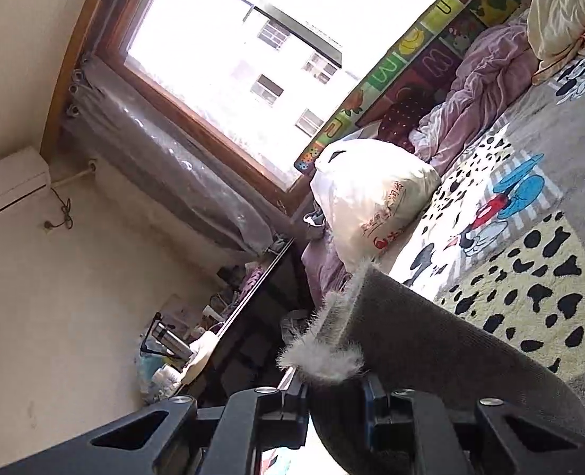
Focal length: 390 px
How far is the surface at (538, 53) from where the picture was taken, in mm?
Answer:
790 millimeters
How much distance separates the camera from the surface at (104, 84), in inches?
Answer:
73.4 inches
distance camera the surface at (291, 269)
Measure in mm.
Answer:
2015 millimeters
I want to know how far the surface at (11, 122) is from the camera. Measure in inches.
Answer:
68.8 inches
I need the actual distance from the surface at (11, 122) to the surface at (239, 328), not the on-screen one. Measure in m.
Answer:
1.811 meters
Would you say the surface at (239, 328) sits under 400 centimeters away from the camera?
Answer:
yes
